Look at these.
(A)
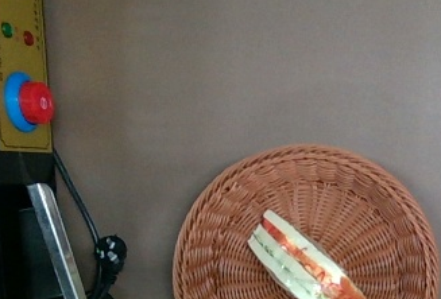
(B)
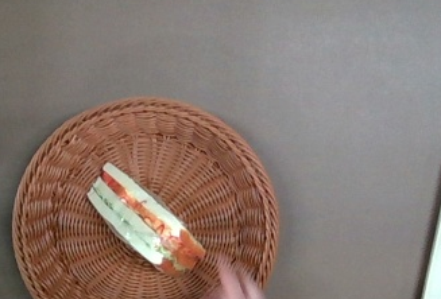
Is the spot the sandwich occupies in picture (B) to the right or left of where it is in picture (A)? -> left
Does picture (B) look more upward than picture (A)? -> no
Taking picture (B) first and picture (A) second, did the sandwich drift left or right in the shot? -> right
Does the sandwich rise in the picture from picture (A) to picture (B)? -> yes
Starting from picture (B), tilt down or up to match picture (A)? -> up
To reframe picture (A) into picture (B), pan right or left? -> right
